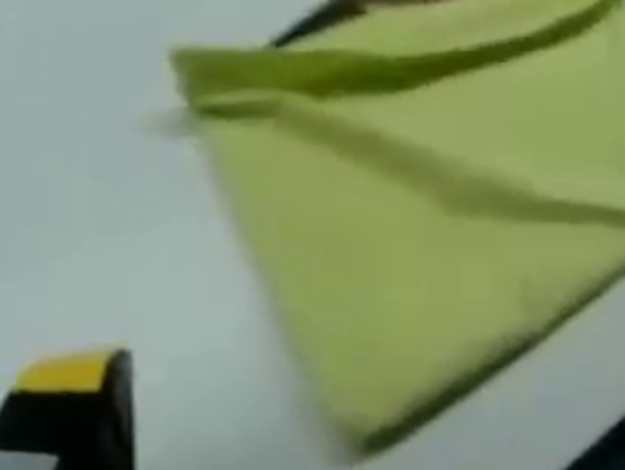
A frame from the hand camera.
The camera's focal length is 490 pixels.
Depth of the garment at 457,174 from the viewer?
0.221 m from the camera.
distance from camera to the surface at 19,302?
It's roughly 0.188 m from the lens.
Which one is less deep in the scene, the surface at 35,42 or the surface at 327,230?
The surface at 327,230, it seems.
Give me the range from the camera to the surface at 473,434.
The surface at 473,434 sits about 0.171 m away.
